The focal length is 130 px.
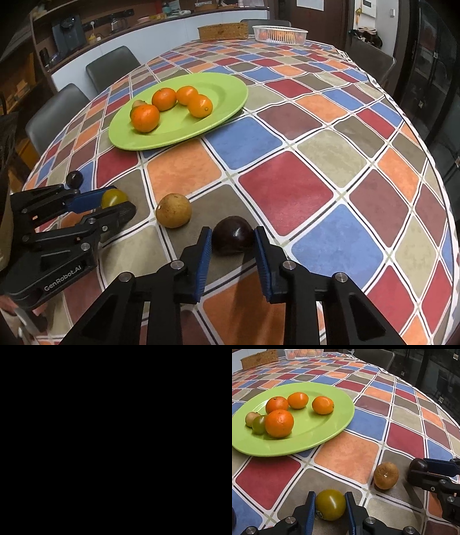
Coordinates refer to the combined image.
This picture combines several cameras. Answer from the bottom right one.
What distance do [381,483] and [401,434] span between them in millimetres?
116

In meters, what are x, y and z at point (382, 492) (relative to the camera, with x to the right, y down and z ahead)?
(0.040, 0.053, 0.132)

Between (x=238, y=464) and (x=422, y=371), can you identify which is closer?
(x=238, y=464)

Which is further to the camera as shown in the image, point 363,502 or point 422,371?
point 422,371

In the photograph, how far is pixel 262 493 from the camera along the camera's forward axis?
0.370ft

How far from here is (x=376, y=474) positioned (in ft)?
0.424

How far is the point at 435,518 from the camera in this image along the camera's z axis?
112 millimetres

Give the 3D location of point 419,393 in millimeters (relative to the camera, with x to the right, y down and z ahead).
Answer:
(263, -181, 403)

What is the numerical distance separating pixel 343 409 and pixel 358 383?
19.6 cm

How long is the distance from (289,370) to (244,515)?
0.532 meters

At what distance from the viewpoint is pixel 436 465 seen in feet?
0.453

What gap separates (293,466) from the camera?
0.143m

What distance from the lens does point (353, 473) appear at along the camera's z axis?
0.477 feet

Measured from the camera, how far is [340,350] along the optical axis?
6.212 feet

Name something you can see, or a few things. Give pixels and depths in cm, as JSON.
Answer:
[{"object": "brown round fruit", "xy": [386, 475], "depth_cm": 12.3}, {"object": "white basket", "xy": [304, 352], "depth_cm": 62.6}, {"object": "chequered cloth", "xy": [407, 435], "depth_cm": 21.0}, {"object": "green plate", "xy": [323, 435], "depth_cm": 15.7}, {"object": "wicker box", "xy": [259, 358], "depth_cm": 59.4}, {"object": "yellow-green tomato", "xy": [330, 504], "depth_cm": 9.4}]

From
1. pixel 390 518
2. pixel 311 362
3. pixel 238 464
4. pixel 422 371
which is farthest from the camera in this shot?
pixel 422 371

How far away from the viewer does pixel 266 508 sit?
103mm

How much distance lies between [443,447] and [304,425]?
25.4 cm
